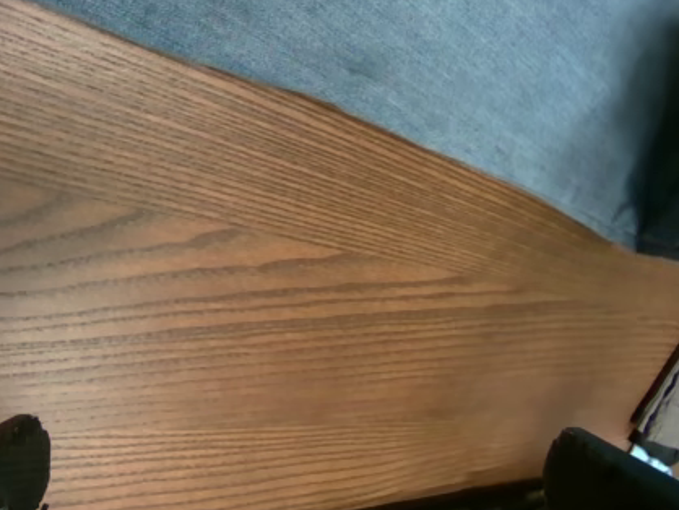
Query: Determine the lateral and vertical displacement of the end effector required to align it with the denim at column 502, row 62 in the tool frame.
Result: Right: 11.6 centimeters; up: 4.2 centimeters
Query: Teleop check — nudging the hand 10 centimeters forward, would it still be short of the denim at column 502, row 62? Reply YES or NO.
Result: YES
